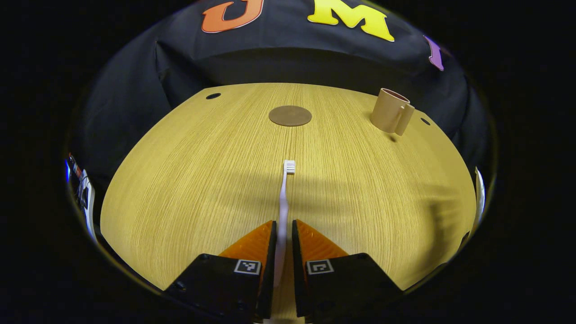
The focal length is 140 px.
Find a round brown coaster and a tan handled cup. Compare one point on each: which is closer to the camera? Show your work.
Round brown coaster: at (290, 115), depth ≈ 28.1 cm
Tan handled cup: at (391, 117), depth ≈ 22.5 cm
Compare the depths: 22.5 < 28.1
Answer: tan handled cup
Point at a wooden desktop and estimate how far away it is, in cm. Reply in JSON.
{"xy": [189, 180], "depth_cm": 17.7}
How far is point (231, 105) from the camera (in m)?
0.322
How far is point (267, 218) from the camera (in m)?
0.150
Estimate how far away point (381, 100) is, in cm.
22.1
